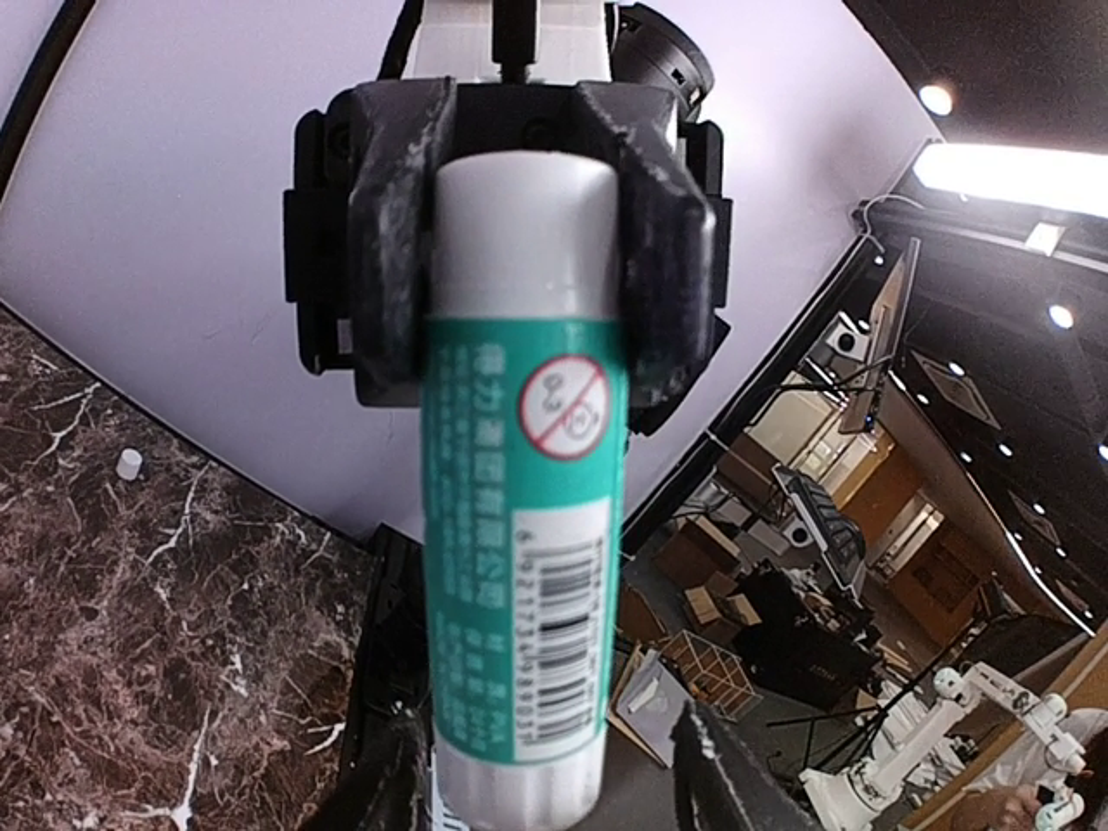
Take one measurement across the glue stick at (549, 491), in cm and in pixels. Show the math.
Real span ≈ 2.1 cm
Edge pixels: (425, 491), (620, 491)
Span in pixels = 620 - 425 = 195 px
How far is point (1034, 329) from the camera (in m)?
2.745
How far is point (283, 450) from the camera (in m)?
0.711
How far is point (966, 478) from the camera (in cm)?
462.9
